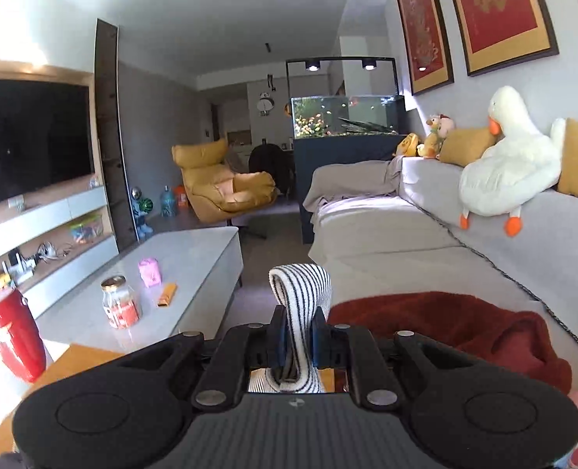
1. Between the point at (97, 422) and the point at (412, 310), which is at greater depth? Answer in a sentence.
Given the point at (97, 422) and the point at (412, 310), the farther one from the lens is the point at (412, 310).
2. hey which is further back, the point at (448, 440) or the point at (395, 278)
Answer in a sentence.
Between the point at (395, 278) and the point at (448, 440), the one that lies farther from the camera is the point at (395, 278).
3. Distance of the point at (149, 246) from the lens? I need it in inches. Answer in a sentence.
The point at (149, 246) appears at a camera distance of 59.7 inches.
4. distance from camera to the point at (151, 281)? I need it in inches. Answer in a sentence.
Measured from the camera, the point at (151, 281) is 40.6 inches away.
5. Camera distance of the point at (179, 119)? I need it in inches. Answer in a sentence.
The point at (179, 119) appears at a camera distance of 178.2 inches.
